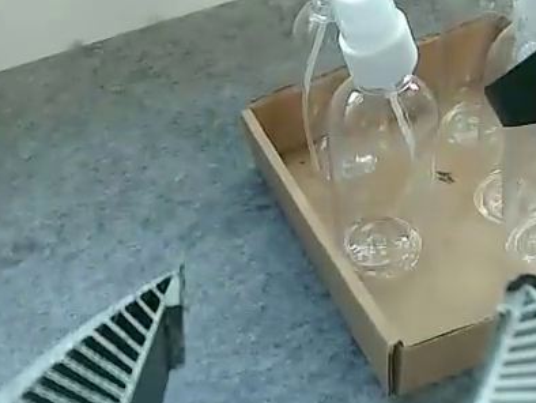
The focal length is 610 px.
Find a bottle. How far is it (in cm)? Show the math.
Location: (384, 119)
Endpoints: (329, 116), (436, 113)
Size in the image = sqrt((436 - 329)^2 + (116 - 113)^2) = 107 px
Real size ≈ 3.8 cm
Distance = focal length * real size / size in the image = 610 * 3.8 / 107 = 21.7 cm
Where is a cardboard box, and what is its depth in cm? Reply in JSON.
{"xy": [411, 311], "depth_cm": 26.0}
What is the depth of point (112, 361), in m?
0.104
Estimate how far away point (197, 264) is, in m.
0.302
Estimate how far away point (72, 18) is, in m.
0.462
